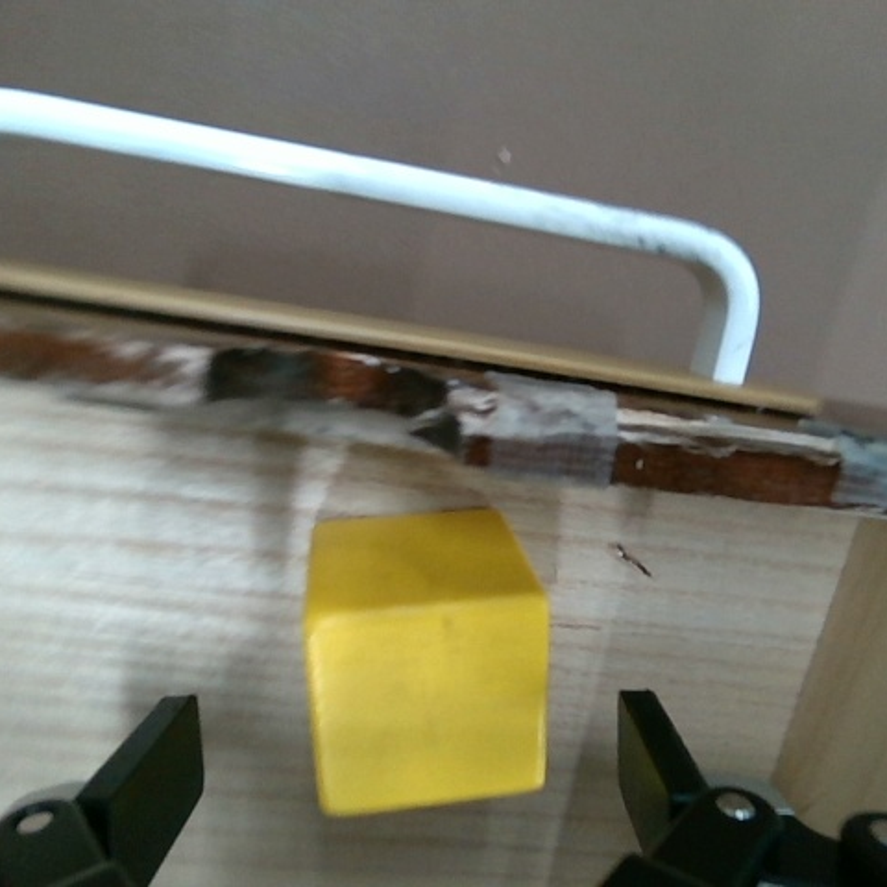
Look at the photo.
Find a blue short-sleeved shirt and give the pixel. I'd need a view that shows the blue short-sleeved shirt, and this one doesn't.
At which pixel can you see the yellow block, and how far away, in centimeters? (427, 656), 13.2 centimeters
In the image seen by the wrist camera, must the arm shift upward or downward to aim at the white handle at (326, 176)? Up
